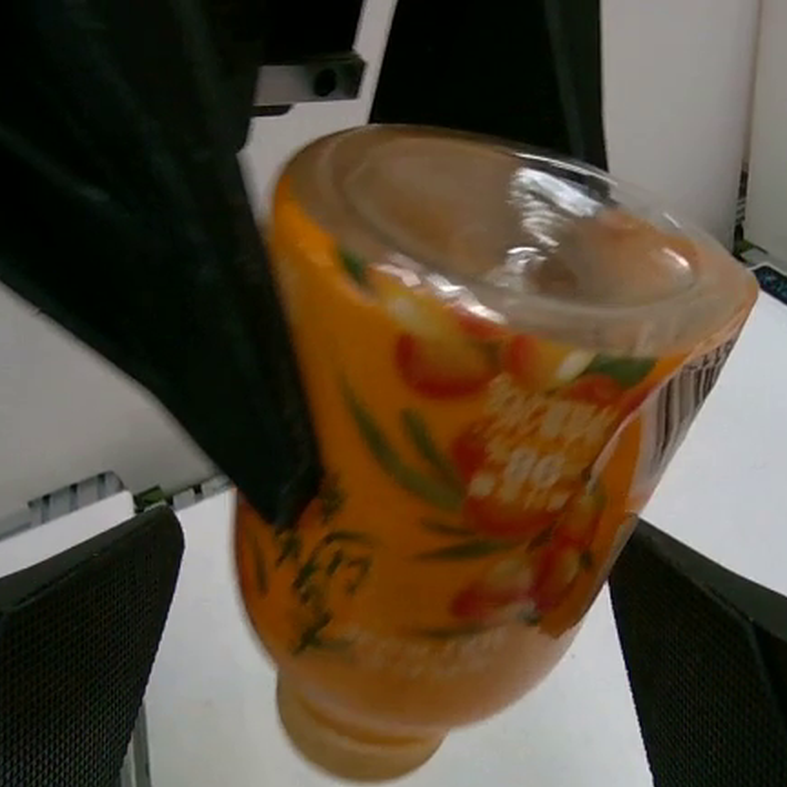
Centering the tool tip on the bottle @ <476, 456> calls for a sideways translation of 0.012 m to the right.
